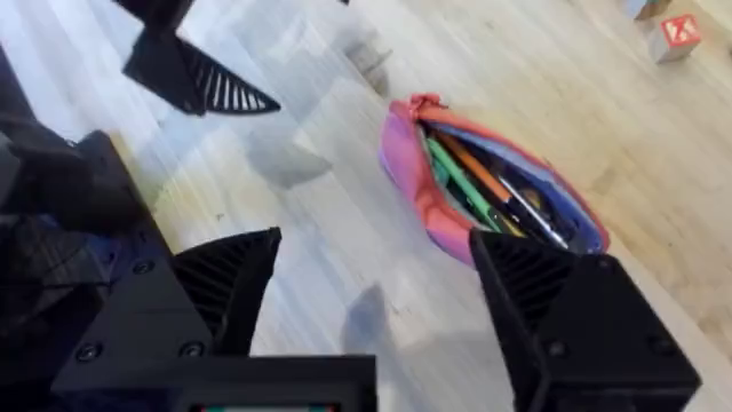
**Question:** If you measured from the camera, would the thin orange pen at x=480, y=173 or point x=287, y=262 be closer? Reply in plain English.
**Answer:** Looking at the thin orange pen at x=480, y=173 and point x=287, y=262, what sits nearer the lens is the thin orange pen at x=480, y=173.

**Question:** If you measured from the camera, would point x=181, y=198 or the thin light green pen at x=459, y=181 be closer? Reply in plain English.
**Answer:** Looking at point x=181, y=198 and the thin light green pen at x=459, y=181, what sits nearer the lens is the thin light green pen at x=459, y=181.

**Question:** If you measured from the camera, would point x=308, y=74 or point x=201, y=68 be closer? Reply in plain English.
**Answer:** Looking at point x=308, y=74 and point x=201, y=68, what sits nearer the lens is point x=201, y=68.

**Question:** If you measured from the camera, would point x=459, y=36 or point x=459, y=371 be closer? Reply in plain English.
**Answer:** Looking at point x=459, y=36 and point x=459, y=371, what sits nearer the lens is point x=459, y=371.

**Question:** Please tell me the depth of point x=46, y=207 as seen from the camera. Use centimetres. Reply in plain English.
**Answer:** Relative to the camera, point x=46, y=207 sits at a depth of 37.2 centimeters.

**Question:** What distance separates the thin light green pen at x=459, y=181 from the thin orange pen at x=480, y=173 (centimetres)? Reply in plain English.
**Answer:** Measured point to point, the thin light green pen at x=459, y=181 and the thin orange pen at x=480, y=173 are 2.1 centimeters apart.

